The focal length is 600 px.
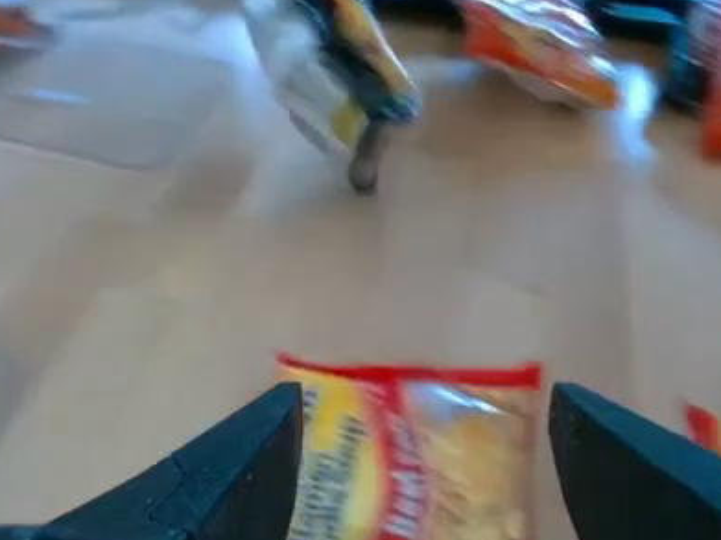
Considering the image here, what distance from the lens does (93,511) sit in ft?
0.199

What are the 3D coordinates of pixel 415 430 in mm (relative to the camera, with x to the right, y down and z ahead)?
(22, 65, 237)

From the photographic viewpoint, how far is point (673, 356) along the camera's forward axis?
0.992 feet

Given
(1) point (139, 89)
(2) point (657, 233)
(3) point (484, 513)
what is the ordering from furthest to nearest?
1. (1) point (139, 89)
2. (2) point (657, 233)
3. (3) point (484, 513)

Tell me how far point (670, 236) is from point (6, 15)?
0.516 metres

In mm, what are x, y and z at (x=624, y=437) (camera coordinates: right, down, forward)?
(36, 23, 80)

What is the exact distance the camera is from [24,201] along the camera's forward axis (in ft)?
1.231

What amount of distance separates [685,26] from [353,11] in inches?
12.88

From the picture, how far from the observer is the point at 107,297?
32.4 centimetres

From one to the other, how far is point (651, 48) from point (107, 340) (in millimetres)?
490

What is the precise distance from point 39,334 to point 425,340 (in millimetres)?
199

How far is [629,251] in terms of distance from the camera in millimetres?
353

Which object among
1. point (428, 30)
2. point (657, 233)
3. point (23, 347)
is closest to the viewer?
point (23, 347)

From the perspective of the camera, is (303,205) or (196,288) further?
(303,205)

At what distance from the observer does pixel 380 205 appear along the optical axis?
377 millimetres

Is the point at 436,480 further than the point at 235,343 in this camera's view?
No

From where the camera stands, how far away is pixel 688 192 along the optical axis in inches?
15.36

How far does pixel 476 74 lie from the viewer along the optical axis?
48.5 centimetres

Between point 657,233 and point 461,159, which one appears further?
point 461,159

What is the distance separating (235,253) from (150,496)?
29.0 centimetres

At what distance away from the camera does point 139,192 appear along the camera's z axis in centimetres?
38.2

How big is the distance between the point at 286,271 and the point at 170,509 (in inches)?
10.99

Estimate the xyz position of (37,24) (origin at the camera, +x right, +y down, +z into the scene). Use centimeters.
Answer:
(-27.3, -20.7, 51.6)
